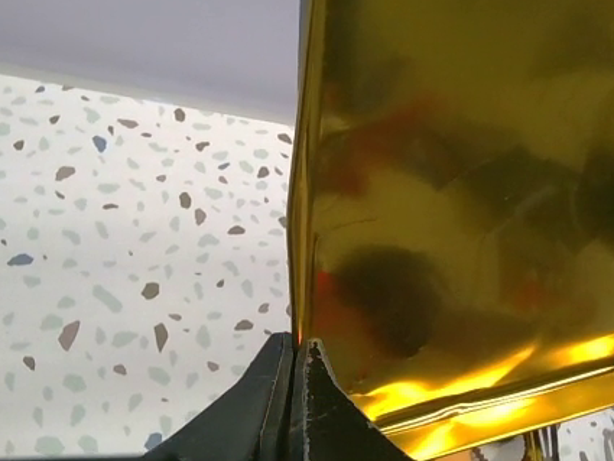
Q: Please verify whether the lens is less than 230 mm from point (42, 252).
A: no
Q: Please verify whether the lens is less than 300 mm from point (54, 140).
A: no
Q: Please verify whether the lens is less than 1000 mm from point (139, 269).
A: yes
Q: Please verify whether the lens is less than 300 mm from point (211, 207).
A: no
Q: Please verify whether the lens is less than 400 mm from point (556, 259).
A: yes
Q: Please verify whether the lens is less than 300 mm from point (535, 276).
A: yes
